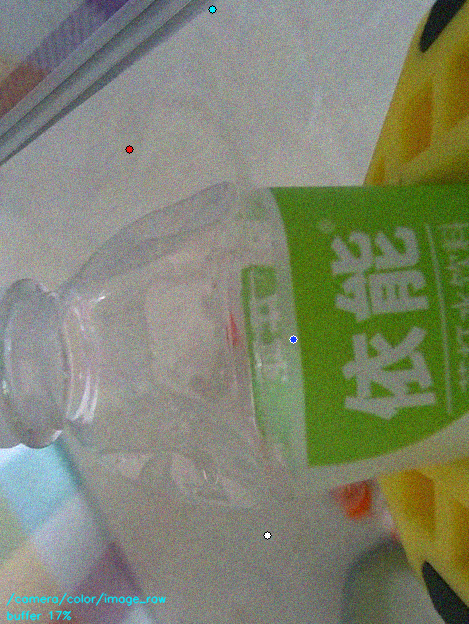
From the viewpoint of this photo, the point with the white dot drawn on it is 42 cm away.
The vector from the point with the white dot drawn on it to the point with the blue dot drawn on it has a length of 44 cm.
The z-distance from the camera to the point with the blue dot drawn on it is 5 cm.
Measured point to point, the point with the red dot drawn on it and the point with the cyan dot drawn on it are 13 cm apart.
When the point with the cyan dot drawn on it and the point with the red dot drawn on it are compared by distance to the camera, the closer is the point with the cyan dot drawn on it.
